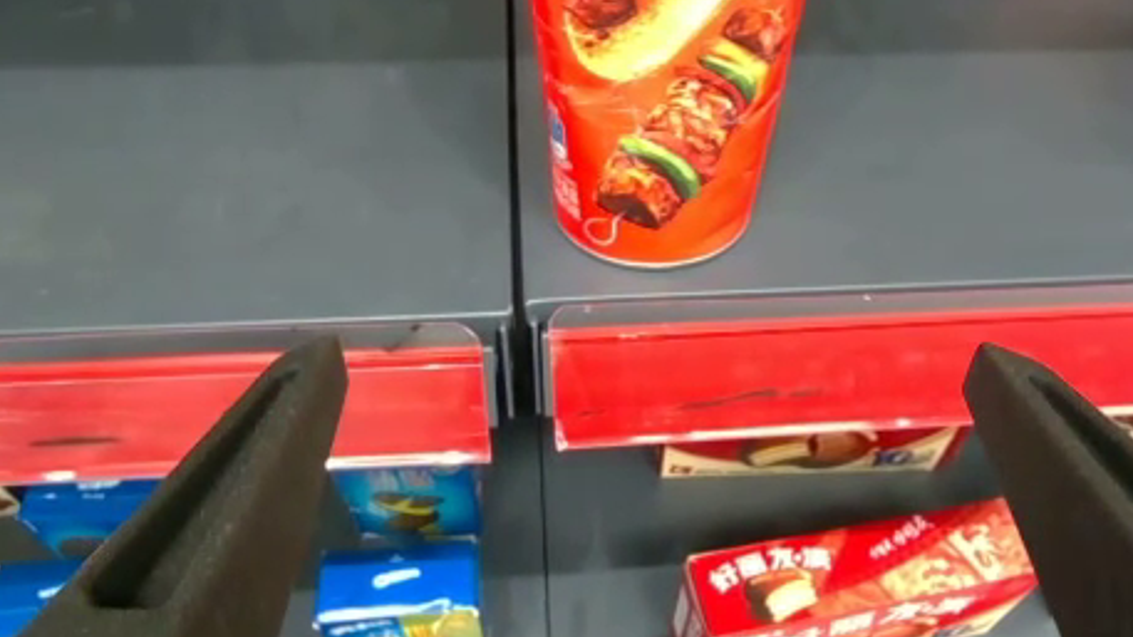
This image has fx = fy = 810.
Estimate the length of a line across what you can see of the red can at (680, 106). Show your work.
Actual span ≈ 6.0 cm
Edges: (546, 106), (777, 106)
Apparent span = 777 − 546 = 231 px
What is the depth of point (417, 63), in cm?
30.6
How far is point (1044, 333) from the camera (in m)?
0.241
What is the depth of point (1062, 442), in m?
0.099
